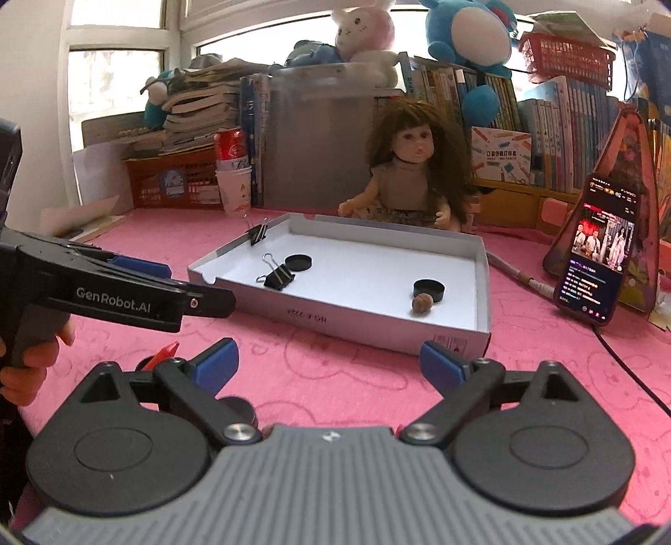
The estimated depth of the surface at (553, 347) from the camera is 236 mm.
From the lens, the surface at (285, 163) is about 625 mm away.
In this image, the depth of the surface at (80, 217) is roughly 542 mm.
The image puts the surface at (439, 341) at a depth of 227 mm.
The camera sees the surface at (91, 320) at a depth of 278 mm.
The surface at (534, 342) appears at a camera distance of 245 mm.
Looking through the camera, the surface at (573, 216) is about 307 mm away.
